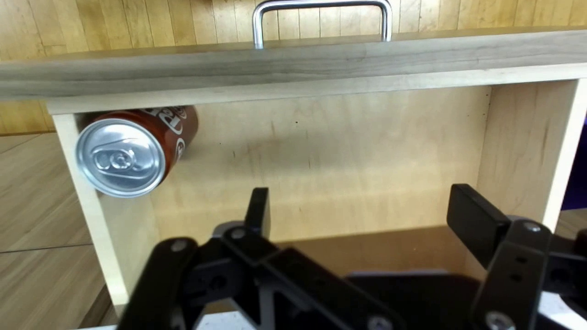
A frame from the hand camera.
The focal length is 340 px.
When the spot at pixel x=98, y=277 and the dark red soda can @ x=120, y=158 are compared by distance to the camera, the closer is the dark red soda can @ x=120, y=158.
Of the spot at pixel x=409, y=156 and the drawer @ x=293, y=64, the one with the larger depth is the spot at pixel x=409, y=156.
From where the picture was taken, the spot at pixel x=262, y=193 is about 0.147 m away.
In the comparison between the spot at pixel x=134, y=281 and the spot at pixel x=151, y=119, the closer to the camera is the spot at pixel x=151, y=119.
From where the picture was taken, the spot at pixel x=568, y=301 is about 0.116 m away.
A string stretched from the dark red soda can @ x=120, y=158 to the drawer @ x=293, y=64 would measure 0.124 m.
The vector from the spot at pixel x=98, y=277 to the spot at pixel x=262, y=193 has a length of 0.281 m.
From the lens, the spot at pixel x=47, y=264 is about 0.361 m away.
